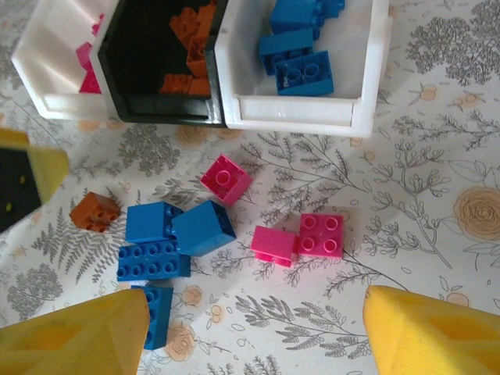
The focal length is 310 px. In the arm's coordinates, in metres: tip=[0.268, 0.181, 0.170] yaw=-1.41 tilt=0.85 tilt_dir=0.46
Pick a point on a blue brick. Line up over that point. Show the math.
Blue brick: at (204, 230)
Spot straight below the gripper: (320, 301)
Gap right in the picture ≈ -0.081 m
Gap up in the picture ≈ 0.055 m
Picture right, in the arm's axes = (cos(yaw), sin(yaw)) = (cos(-1.41), sin(-1.41)) = (0.160, -0.987)
Picture up, in the arm's axes = (-sin(yaw), cos(yaw)) = (0.987, 0.160)
Move = gap right × picture right + gap up × picture up = -0.081 × (0.160, -0.987) + 0.055 × (0.987, 0.160) = (0.041, 0.089) m
Target = tip + move = (0.268, 0.181) + (0.041, 0.089) = (0.309, 0.270) m
Length of the move = √(0.041² + 0.089²) = 0.098 m
Lined up before the move (within 0.02 m)? 0.098 ≥ 0.02, so no
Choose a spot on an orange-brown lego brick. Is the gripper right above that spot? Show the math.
Orange-brown lego brick: at (96, 211)
Spot straight below the gripper: (320, 301)
Gap right in the picture ≈ -0.196 m
Gap up in the picture ≈ 0.082 m
Picture right, in the arm's axes = (cos(yaw), sin(yaw)) = (cos(-1.41), sin(-1.41)) = (0.160, -0.987)
Picture up, in the arm's axes = (-sin(yaw), cos(yaw)) = (0.987, 0.160)
Move = gap right × picture right + gap up × picture up = -0.196 × (0.160, -0.987) + 0.082 × (0.987, 0.160) = (0.050, 0.207) m
Target = tip + move = (0.268, 0.181) + (0.050, 0.207) = (0.318, 0.388) m
Length of the move = √(0.050² + 0.207²) = 0.213 m
Lined up (within 0.02 m)? 0.213 ≥ 0.02, so no
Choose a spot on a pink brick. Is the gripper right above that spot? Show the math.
Pink brick: at (224, 179)
Spot straight below the gripper: (320, 301)
Gap right in the picture ≈ -0.070 m
Gap up in the picture ≈ 0.100 m
Picture right, in the arm's axes = (cos(yaw), sin(yaw)) = (cos(-1.41), sin(-1.41)) = (0.160, -0.987)
Picture up, in the arm's axes = (-sin(yaw), cos(yaw)) = (0.987, 0.160)
Move = gap right × picture right + gap up × picture up = -0.070 × (0.160, -0.987) + 0.100 × (0.987, 0.160) = (0.088, 0.085) m
Target = tip + move = (0.268, 0.181) + (0.088, 0.085) = (0.356, 0.266) m
Length of the move = √(0.088² + 0.085²) = 0.122 m
Lined up (within 0.02 m)? 0.122 ≥ 0.02, so no
